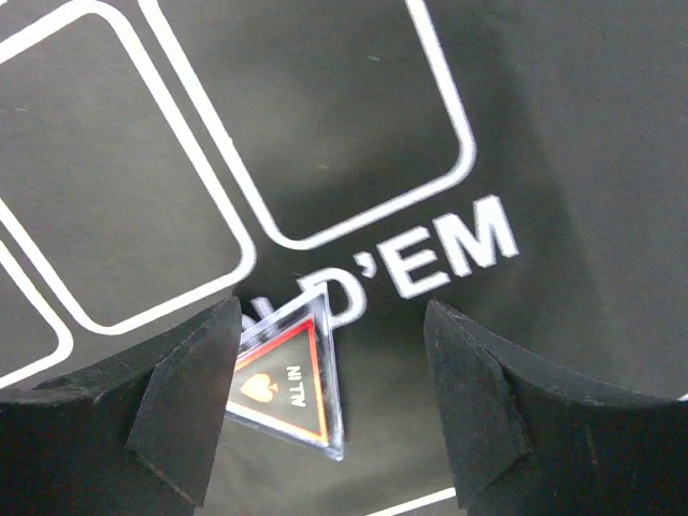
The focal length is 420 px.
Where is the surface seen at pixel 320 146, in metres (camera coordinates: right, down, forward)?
(-0.006, -0.034, 0.132)

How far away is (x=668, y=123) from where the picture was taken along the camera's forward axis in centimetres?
12.8

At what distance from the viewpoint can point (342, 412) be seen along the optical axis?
0.163m

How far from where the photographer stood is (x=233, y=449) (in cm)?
17.2

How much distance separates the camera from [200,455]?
0.109 m

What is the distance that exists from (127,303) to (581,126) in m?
0.162

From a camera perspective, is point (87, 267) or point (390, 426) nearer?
point (87, 267)

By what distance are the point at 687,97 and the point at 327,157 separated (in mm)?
109

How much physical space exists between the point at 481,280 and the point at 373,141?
0.060 m

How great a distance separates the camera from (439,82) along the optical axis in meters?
0.125

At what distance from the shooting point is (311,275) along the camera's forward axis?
14.6 centimetres

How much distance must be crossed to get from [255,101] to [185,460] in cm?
9.9

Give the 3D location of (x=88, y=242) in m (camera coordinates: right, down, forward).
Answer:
(-0.086, -0.005, 0.143)

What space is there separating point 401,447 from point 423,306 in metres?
0.063

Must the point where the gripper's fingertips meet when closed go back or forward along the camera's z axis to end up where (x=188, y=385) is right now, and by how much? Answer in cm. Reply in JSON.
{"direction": "back", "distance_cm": 5.1}

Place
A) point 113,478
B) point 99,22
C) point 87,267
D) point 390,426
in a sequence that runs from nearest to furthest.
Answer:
point 113,478, point 99,22, point 87,267, point 390,426

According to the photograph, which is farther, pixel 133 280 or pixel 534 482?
pixel 133 280

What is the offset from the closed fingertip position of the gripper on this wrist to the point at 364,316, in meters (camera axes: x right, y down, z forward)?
(0.011, 0.003, 0.002)

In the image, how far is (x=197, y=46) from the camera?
0.122 metres

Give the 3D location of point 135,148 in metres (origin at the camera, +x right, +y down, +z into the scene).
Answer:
(-0.065, -0.034, 0.133)

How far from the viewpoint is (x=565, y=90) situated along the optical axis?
12.5 cm

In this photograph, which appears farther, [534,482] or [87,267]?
[87,267]

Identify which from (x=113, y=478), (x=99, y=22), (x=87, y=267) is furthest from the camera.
(x=87, y=267)

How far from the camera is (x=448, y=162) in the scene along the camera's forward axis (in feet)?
0.435

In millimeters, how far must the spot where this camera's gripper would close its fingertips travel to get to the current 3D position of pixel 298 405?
43

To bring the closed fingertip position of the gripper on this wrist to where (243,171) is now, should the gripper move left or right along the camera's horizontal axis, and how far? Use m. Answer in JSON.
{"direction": "left", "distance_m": 0.028}

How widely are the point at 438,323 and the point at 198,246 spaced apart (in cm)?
8.3
